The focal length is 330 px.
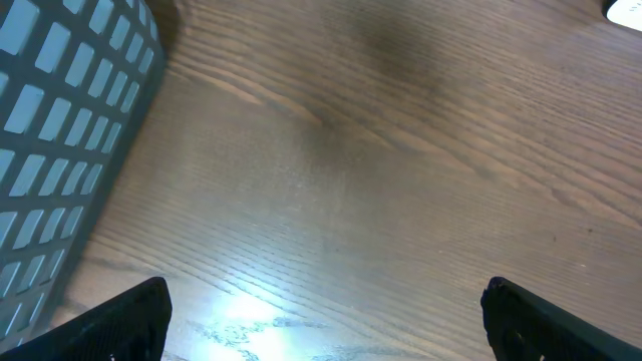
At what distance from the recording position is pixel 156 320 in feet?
0.291

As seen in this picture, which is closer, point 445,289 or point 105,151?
point 105,151

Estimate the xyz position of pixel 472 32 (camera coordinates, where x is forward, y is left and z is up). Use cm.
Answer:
(33.7, -15.6, 15.5)

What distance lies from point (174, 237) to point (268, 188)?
3.98 inches

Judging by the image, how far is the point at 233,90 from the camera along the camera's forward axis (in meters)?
0.324

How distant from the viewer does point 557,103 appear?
33.3 cm

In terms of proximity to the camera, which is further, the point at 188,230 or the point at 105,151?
the point at 188,230

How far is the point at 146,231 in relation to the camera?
0.310 meters

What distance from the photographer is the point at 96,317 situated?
0.069m

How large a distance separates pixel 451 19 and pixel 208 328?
393 mm

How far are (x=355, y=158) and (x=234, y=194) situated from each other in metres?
0.123

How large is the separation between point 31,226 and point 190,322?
154 millimetres

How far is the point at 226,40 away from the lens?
1.075 ft

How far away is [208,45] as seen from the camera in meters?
0.327

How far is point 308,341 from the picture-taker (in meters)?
0.307

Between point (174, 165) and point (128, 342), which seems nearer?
point (128, 342)

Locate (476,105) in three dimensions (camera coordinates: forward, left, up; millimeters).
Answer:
(330, -157, 77)
